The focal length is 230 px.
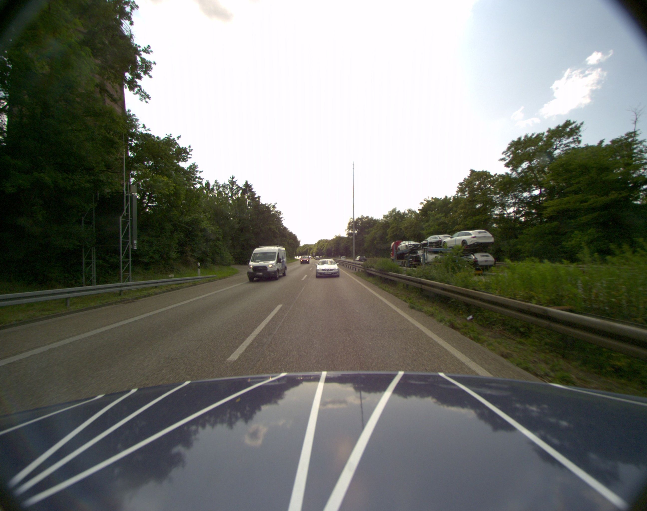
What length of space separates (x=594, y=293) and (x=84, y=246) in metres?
16.3

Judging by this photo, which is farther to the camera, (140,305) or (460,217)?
(460,217)

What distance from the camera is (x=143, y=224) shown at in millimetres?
15766

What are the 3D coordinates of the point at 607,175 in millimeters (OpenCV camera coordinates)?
(18727, -5472, 15047)

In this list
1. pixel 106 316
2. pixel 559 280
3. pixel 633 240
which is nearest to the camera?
pixel 559 280

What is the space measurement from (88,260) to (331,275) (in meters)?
14.8

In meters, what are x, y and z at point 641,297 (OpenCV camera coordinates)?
(3.89, 0.48, 2.79)

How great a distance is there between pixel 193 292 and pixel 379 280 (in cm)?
1027

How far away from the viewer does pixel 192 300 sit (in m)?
9.60

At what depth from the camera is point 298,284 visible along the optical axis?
1354 cm

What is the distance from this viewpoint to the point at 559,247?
19630 mm

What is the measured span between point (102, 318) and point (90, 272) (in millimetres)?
6810

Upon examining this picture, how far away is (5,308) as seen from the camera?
6.03 meters

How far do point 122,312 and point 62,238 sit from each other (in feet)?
18.7

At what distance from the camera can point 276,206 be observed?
53.8 meters

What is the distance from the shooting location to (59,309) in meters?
7.83

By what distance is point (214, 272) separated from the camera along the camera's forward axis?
21.6 m

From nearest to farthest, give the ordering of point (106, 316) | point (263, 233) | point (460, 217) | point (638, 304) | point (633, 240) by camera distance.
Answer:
point (638, 304), point (106, 316), point (633, 240), point (460, 217), point (263, 233)

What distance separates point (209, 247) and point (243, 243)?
1573 cm

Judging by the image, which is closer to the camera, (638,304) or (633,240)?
(638,304)

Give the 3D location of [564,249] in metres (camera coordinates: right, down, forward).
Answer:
(20.50, -0.74, 19.43)

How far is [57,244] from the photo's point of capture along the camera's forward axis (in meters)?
10.0
